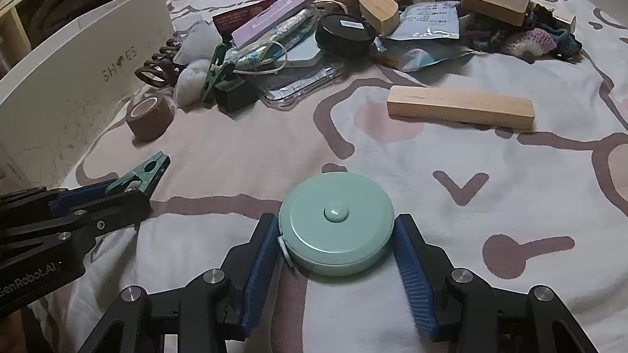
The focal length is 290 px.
Would the wooden block seen at 422,103 mostly fit inside a crop of the image's right half? Answer in JSON.
=> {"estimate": "yes"}
If this photo were flipped upside down, would the round mint-green tape measure appear above the wooden block seen at 422,103? Answer in JSON.
=> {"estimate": "yes"}
If you scatter-plot the objects' pixel coordinates on matplotlib's default y-up axes without inverting them, which of the wooden block seen at 422,103 or the round mint-green tape measure is plotted higher? Answer in JSON.
=> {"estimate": "the round mint-green tape measure"}
Suppose we store range-from-camera for the wooden block seen at 422,103 and the round mint-green tape measure. Which gets the maximum of the two ranges, the wooden block seen at 422,103 or the round mint-green tape measure? Answer in JSON.
=> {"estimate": "the wooden block"}
